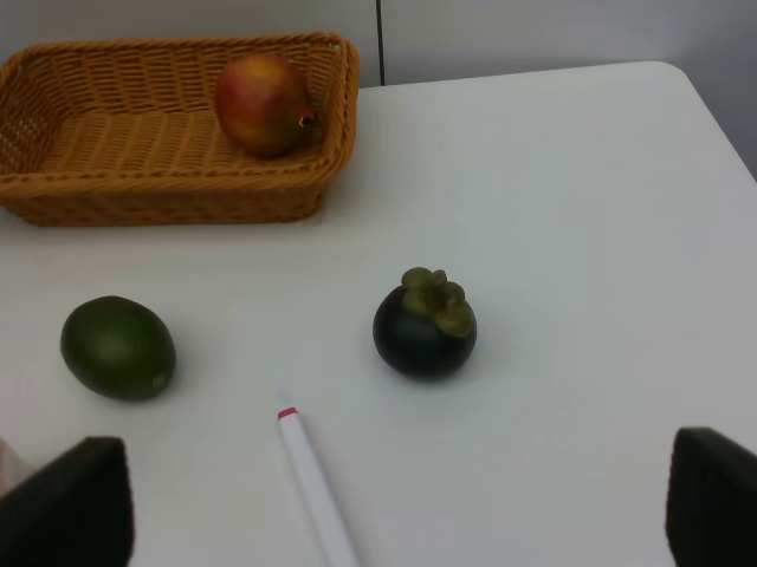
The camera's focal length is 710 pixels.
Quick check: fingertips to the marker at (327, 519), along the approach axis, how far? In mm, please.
196
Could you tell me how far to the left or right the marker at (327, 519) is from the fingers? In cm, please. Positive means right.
-2.9
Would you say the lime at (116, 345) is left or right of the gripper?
left
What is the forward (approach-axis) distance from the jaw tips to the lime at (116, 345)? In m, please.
0.264
